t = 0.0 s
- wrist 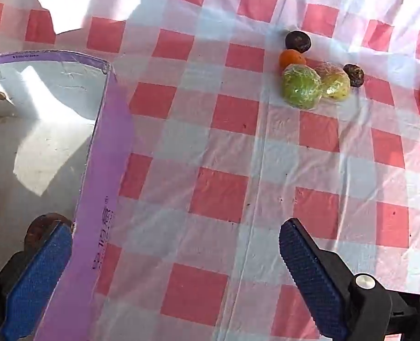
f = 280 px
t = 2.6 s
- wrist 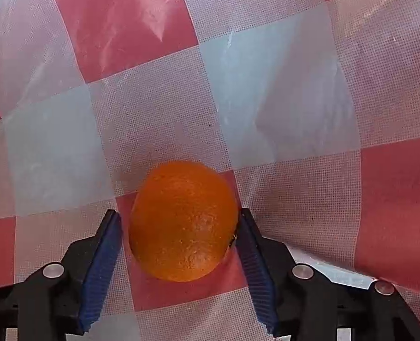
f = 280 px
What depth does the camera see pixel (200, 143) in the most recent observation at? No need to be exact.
about 12 cm
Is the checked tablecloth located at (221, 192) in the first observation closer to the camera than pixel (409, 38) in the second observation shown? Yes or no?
no
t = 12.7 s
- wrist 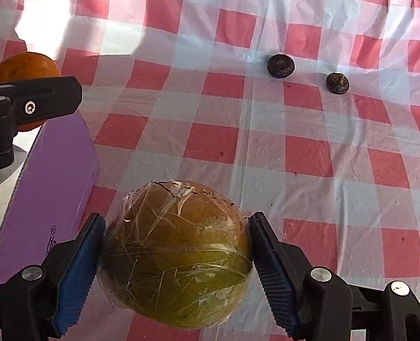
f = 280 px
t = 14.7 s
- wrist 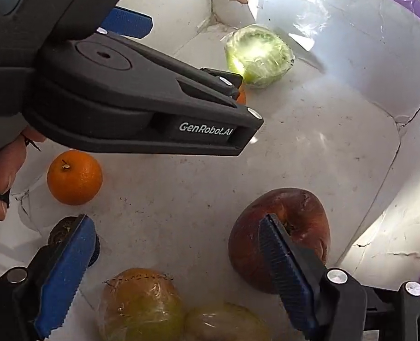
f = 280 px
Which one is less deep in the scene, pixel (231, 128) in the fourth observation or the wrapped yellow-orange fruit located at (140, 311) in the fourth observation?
pixel (231, 128) in the fourth observation
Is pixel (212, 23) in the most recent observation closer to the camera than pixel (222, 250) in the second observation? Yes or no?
no
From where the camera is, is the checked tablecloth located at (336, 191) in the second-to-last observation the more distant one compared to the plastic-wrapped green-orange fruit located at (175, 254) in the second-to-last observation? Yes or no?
yes
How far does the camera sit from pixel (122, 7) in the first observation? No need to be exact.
about 38 cm
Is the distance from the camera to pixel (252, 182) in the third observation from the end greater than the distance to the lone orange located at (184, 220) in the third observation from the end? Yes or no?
yes
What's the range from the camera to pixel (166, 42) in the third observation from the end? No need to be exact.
about 11 cm
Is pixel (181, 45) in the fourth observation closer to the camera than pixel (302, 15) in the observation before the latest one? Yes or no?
yes
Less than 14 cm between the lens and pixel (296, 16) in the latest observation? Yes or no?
no
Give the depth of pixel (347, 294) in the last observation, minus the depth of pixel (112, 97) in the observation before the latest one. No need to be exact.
-30 cm
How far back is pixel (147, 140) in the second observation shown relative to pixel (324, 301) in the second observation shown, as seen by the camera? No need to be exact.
about 6 cm
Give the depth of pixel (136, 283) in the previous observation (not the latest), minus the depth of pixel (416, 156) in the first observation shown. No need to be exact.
-25 cm
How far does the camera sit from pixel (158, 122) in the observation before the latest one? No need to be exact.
about 34 cm
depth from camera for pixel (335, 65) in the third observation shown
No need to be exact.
about 40 cm
